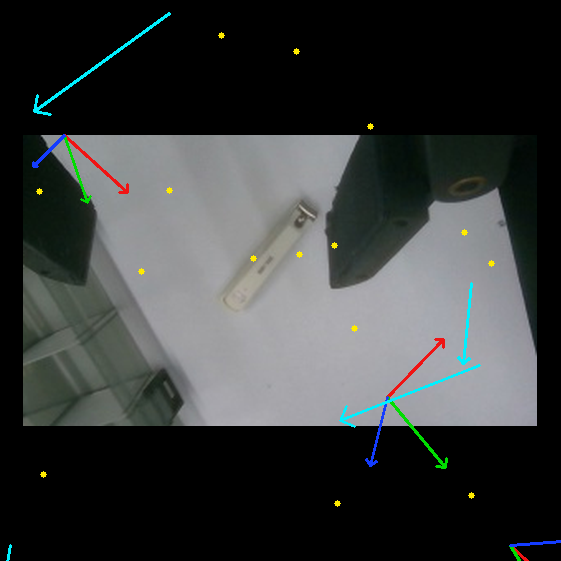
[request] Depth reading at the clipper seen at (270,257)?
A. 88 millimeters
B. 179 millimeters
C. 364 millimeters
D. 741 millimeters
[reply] B
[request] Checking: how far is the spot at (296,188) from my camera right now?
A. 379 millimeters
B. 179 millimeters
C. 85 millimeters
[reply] B
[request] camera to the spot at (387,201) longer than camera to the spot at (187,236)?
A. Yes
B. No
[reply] B
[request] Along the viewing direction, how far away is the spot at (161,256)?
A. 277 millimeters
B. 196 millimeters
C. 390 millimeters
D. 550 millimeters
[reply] B
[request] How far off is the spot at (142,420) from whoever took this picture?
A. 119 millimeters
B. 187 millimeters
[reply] B
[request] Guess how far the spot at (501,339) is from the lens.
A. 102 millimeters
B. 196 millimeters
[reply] B
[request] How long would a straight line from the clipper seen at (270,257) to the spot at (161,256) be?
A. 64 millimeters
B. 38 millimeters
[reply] A
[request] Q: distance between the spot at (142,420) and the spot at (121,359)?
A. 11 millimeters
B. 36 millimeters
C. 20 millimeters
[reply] B
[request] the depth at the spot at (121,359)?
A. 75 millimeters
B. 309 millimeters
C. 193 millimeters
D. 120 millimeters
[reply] C
